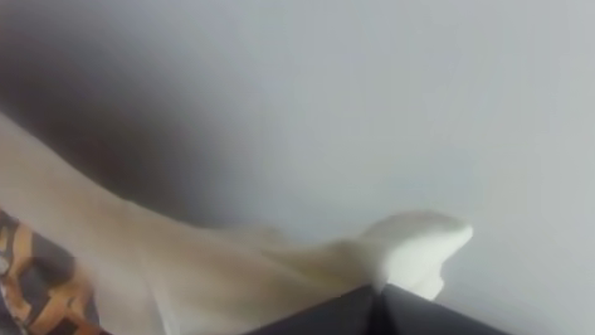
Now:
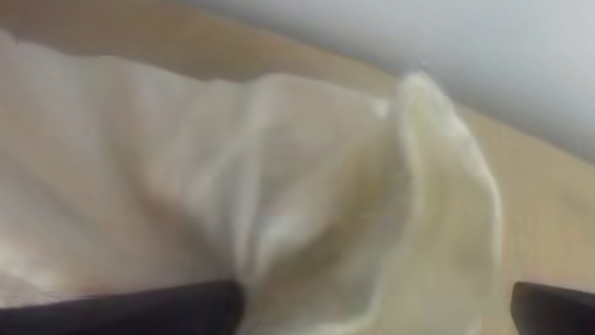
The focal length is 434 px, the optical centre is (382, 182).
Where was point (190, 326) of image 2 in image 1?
on the gripper
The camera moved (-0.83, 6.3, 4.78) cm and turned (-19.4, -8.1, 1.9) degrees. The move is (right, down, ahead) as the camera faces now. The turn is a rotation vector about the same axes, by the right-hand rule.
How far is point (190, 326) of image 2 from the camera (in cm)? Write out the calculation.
Same point in image 1: it moves with the camera, so can't triangulate
Estimated depth ≈ 7.8 cm
